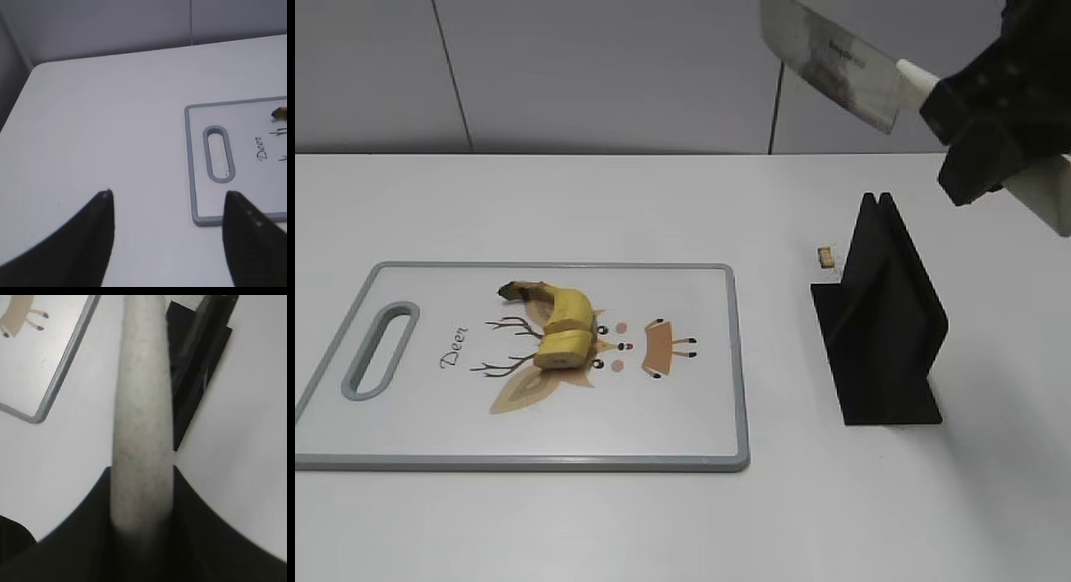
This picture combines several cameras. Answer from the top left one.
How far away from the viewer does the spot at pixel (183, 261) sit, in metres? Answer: It's 0.356 metres away.
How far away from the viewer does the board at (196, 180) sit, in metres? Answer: It's 0.420 metres away.
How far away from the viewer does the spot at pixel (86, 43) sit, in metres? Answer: It's 0.700 metres away.
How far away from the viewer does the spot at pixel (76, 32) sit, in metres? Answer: It's 0.681 metres away.
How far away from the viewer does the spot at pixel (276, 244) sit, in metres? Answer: It's 0.079 metres away.
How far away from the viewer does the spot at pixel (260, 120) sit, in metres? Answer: It's 0.475 metres away.
